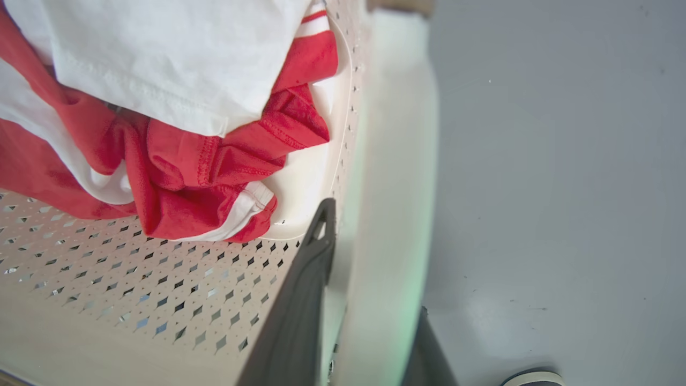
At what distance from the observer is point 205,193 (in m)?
0.18

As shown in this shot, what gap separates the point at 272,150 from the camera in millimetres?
177

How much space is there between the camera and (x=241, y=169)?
17.3 centimetres
